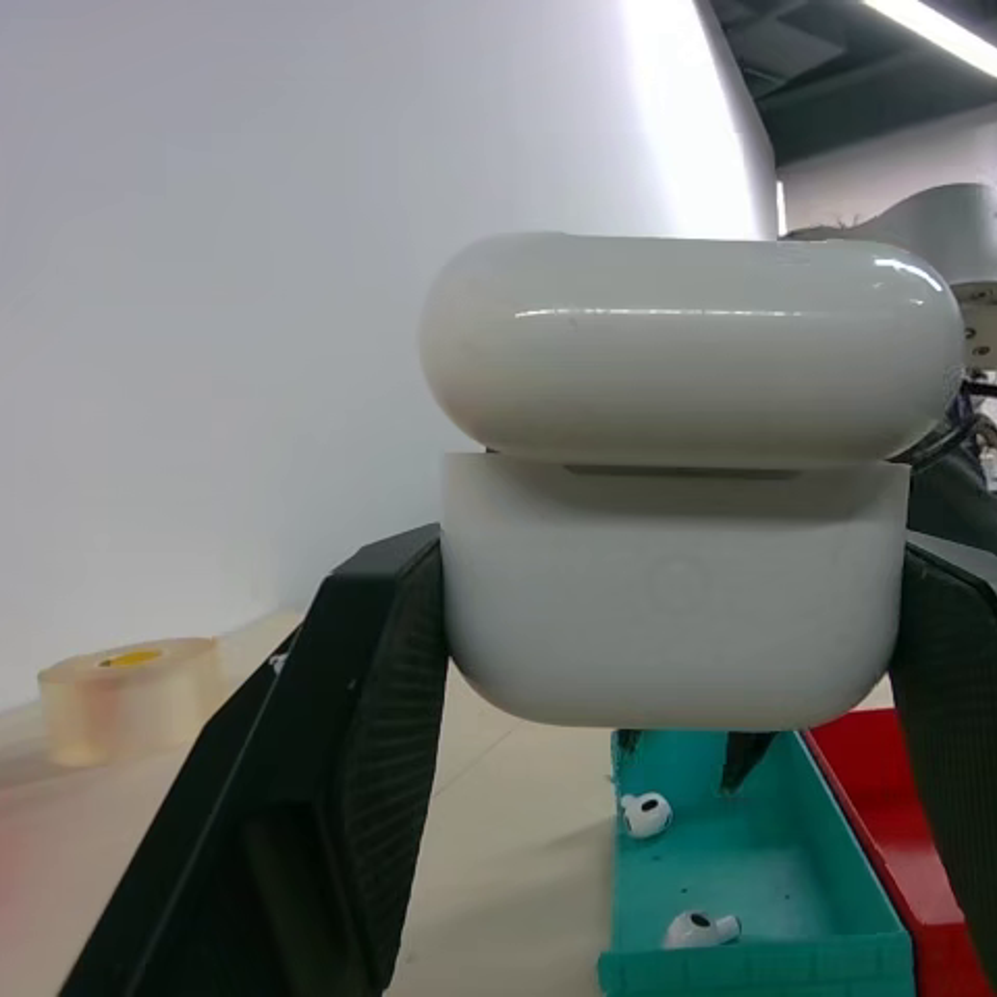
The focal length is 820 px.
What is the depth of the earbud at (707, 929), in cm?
26.6
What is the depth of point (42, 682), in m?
0.53
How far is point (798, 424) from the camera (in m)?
0.07
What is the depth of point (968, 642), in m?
0.07
